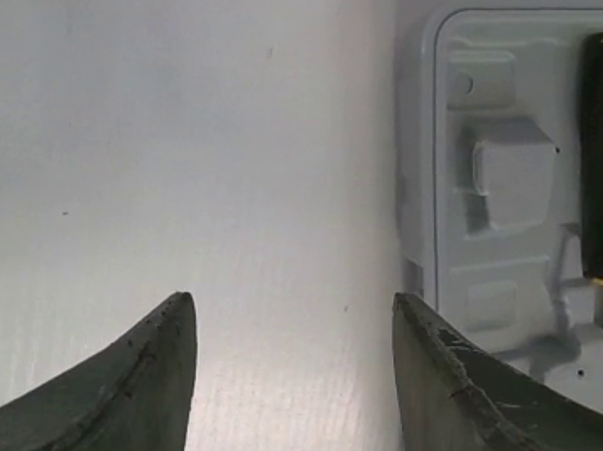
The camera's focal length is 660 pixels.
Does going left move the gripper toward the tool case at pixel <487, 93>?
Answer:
no
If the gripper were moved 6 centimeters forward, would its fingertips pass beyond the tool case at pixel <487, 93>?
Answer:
no
